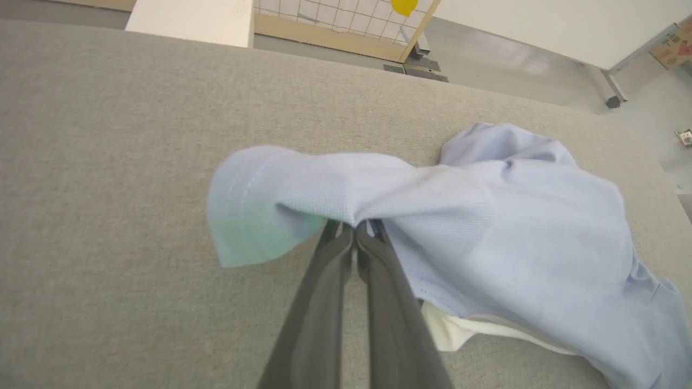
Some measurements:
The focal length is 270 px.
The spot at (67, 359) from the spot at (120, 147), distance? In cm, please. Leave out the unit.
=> 13.0
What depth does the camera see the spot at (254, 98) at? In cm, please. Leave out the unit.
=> 22.8
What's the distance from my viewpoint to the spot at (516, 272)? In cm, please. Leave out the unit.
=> 16.7
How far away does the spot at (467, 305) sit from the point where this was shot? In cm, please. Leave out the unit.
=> 17.3
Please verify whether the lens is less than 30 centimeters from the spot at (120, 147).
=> Yes
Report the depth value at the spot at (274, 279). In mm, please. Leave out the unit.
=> 174
